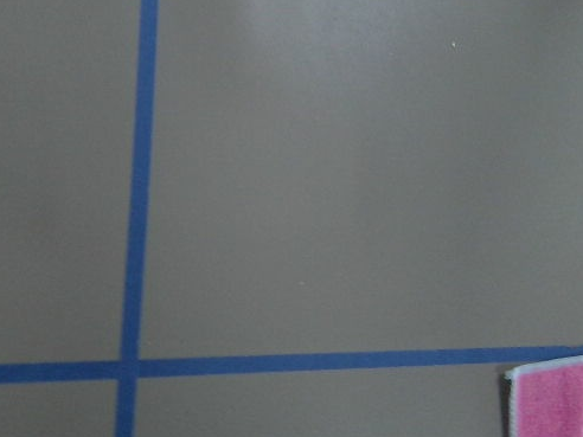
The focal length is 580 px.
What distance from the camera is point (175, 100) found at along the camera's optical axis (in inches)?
13.59

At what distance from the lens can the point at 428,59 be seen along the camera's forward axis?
15.75 inches

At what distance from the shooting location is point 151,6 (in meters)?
0.346

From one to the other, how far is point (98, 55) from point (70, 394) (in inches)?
7.37

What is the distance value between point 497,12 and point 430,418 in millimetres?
294

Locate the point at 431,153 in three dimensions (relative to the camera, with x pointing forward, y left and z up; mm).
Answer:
(393, -96, 45)

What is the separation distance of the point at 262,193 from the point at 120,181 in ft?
0.270

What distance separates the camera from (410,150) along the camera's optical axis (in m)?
0.388

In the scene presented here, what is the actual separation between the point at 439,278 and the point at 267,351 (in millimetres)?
125

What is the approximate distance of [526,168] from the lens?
414mm

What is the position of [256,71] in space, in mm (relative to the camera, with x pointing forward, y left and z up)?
(362, 22, 91)

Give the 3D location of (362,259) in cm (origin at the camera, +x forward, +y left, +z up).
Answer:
(36.9, -4.5, -2.7)

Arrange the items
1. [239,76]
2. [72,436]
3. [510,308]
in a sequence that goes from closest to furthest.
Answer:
[72,436] → [239,76] → [510,308]

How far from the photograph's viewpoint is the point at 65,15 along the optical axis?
33.0 centimetres

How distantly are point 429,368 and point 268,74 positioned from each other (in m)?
0.216

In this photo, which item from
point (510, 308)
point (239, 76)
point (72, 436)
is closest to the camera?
point (72, 436)

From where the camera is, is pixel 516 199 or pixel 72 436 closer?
pixel 72 436

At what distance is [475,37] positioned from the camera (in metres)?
0.414

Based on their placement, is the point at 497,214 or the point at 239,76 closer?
the point at 239,76

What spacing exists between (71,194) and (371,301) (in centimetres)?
18.8

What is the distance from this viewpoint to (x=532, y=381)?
394 mm

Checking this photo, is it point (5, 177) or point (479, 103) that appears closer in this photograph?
point (5, 177)

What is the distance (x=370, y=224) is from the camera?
37.4cm
